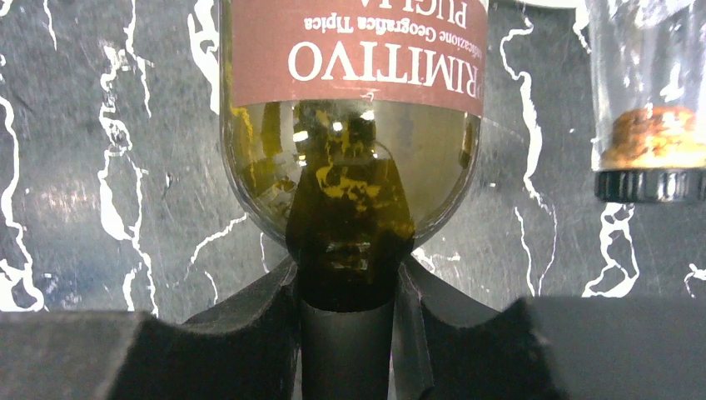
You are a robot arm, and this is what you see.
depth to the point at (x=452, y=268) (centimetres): 17.3
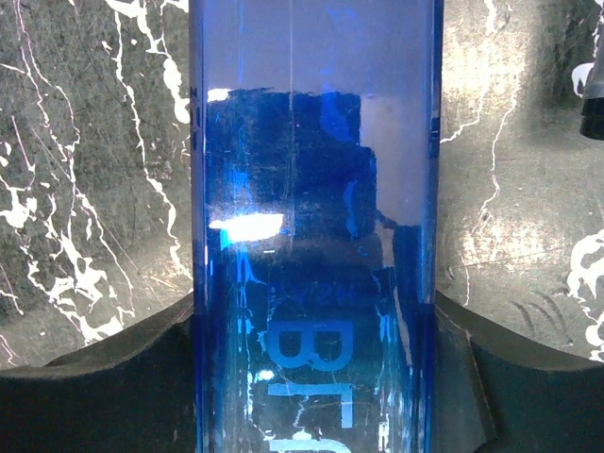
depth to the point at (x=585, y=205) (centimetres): 15.9
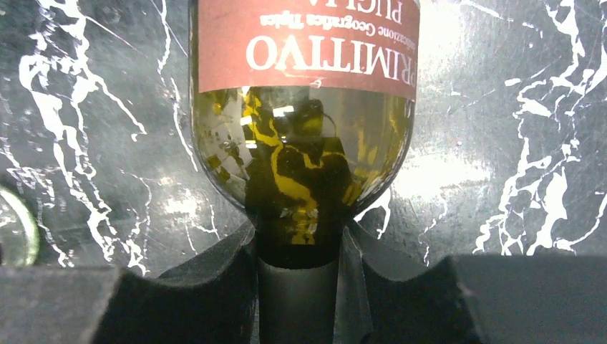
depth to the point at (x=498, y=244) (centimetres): 16.2
